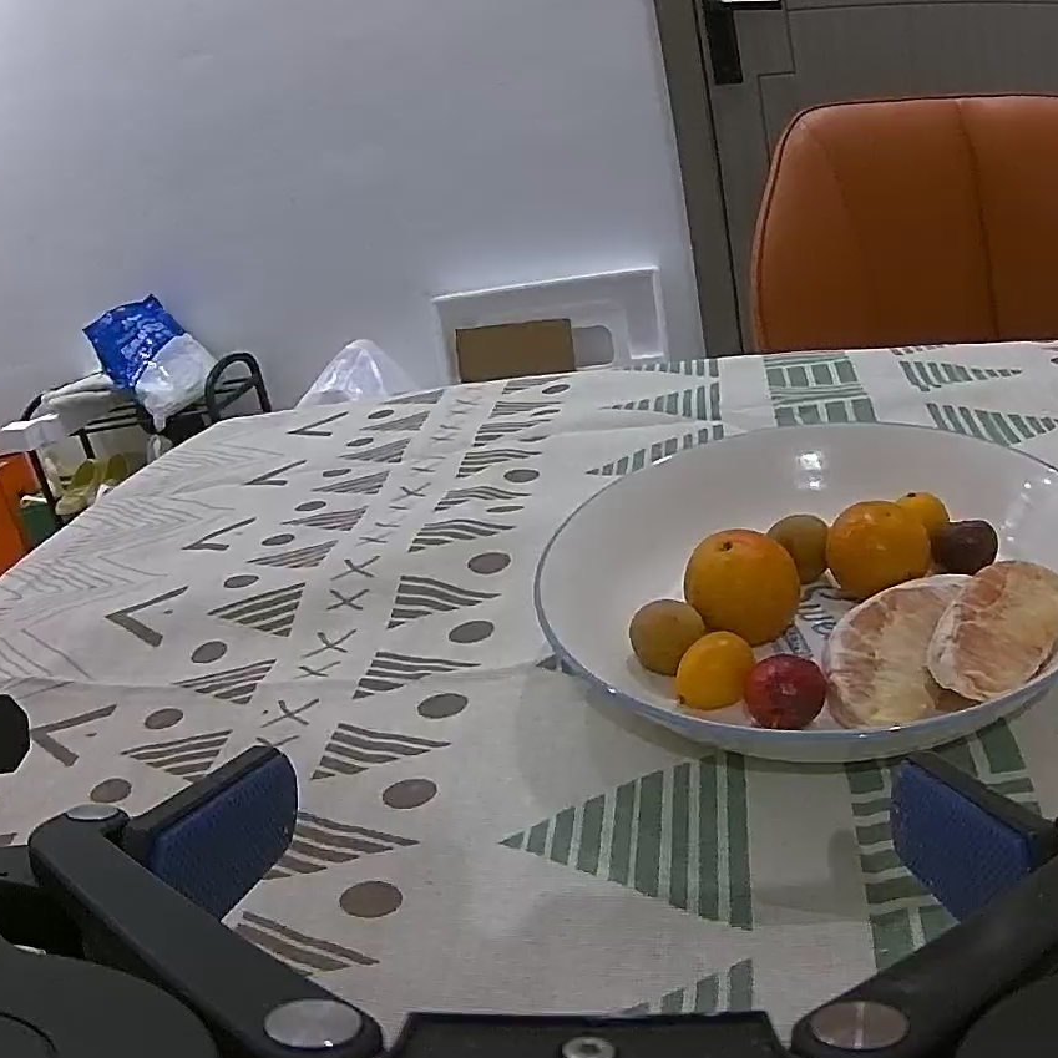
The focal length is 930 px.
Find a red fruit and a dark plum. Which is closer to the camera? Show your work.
Red fruit: at (784, 691), depth ≈ 27.3 cm
Dark plum: at (965, 545), depth ≈ 32.8 cm
Comparison: 27.3 < 32.8
Answer: red fruit
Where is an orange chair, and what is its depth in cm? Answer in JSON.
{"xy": [993, 223], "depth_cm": 79.1}
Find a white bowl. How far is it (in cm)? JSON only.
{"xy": [813, 466], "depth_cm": 39.4}
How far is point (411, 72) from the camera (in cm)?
167.6
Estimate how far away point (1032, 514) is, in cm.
32.9
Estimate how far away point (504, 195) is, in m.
1.771
